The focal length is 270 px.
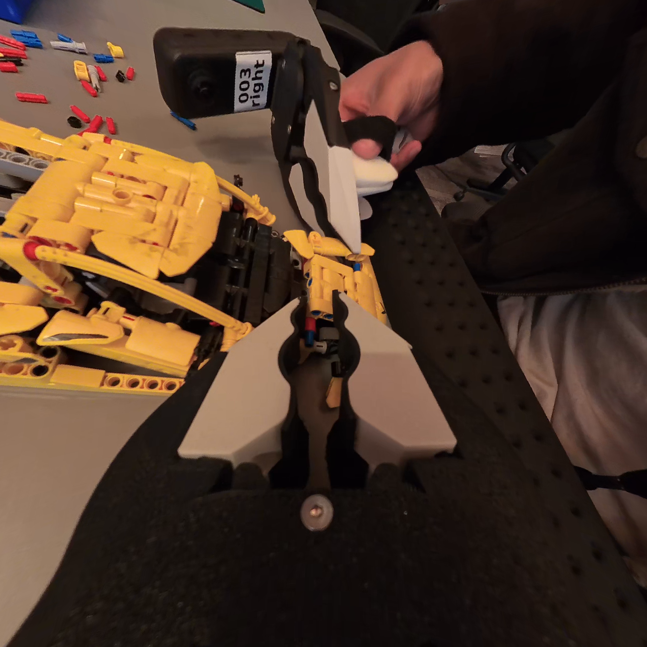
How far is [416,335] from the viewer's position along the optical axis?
200 millimetres

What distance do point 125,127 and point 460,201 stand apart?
2.125m

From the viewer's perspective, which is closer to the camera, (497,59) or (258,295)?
(258,295)

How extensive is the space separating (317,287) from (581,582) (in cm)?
21.3

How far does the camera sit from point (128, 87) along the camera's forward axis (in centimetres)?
24.0

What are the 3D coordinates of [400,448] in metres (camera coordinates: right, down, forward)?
(0.018, 0.030, 0.064)

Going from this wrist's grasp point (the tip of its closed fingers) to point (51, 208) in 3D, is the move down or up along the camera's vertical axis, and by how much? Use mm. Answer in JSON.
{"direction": "up", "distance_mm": 25}

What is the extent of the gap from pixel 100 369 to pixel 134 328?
0.101ft

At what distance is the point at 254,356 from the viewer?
92 millimetres

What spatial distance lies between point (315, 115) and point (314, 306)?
13.0 cm

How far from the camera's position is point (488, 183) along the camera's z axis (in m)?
2.024

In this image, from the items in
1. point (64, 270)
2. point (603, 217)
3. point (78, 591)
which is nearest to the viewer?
point (78, 591)

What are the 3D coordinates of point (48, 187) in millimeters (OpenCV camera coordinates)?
(-98, -48, 97)

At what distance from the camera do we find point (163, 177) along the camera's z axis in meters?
0.115

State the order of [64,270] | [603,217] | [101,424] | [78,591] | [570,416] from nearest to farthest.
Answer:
[78,591], [64,270], [101,424], [603,217], [570,416]

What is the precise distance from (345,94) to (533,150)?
128.6 cm

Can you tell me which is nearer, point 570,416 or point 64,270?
point 64,270

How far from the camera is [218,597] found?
4.0cm

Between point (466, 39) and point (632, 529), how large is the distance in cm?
36.5

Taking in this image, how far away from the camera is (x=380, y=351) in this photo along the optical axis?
0.095 m

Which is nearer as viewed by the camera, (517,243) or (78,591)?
(78,591)

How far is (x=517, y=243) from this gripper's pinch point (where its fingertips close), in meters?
0.190

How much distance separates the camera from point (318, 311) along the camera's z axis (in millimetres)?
141

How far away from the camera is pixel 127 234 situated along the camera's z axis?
3.85 inches

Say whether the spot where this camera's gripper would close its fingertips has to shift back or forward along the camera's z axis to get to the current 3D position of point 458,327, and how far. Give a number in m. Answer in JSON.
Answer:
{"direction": "forward", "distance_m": 0.059}

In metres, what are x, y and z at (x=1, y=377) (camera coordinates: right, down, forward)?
(-0.124, 0.021, 0.105)

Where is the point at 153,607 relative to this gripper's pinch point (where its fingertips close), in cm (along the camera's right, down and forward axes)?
(-2.5, 5.6, -11.3)
